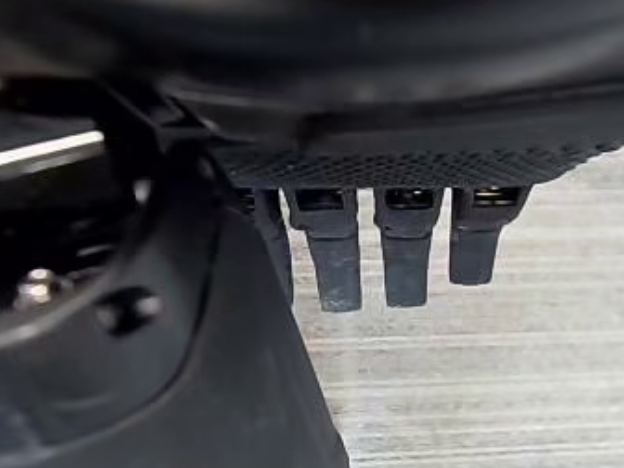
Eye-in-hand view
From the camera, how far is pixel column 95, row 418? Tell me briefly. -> 5.8 centimeters from the camera.
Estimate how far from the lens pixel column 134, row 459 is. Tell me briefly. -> The camera is 6.1 centimeters from pixel column 134, row 459.
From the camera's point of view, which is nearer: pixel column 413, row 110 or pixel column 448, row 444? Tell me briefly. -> Pixel column 413, row 110 is nearer.
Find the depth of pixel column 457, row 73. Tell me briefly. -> Around 5.9 centimeters.
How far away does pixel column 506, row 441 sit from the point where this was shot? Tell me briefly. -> I'd estimate 58.2 centimeters.
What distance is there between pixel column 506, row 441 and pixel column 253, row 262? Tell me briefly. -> ~59.6 centimeters
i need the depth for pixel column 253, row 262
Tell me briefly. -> That's 7.4 centimeters.
